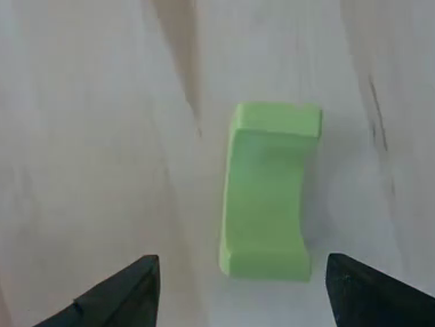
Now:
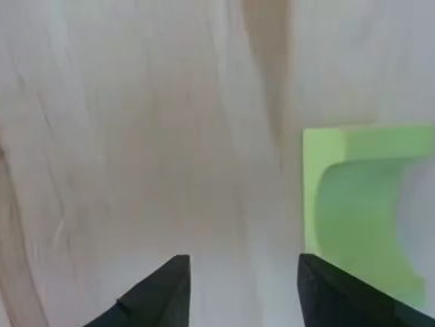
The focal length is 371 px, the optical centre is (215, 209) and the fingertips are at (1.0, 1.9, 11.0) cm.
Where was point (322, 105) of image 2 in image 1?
[233, 90]
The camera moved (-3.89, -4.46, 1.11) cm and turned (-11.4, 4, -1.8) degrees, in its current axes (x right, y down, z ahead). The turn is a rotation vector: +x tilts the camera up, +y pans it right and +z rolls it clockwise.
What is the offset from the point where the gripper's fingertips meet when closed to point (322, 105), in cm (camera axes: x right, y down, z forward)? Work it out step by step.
In image 1: (233, 90)
Lens distortion: small
Corrected for the turn = (233, 90) rotated by (11.4, -4, 1.8) degrees = (213, 2)
Shift in x = 213 - 322 = -109 px
Pixels from centre = 213 - 215 = -2 px
Depth = (focal length × move right - pixels from centre × move ahead) / shift = (371 × (-3.89) - (-2) × 1.11) / (-109) = (-1443.19 - (-2.22)) / (-109) = -1440.97 / (-109) = 13.2 cm
Right of the camera = (x - centre x) × depth / focal length = (322 - 215) × 13.2 / 371 = 3.8 cm
Down from the camera = (y - centre y) × depth / focal length = (105 - 209) × 13.2 / 371 = -3.7 cm
From the fingertips = (right, down, depth) - fingertips = (3.8, -3.7, 13.2) - (1.0, 1.9, 11.0) = (2.8, -5.6, 2.2) cm
Between the fingers? no
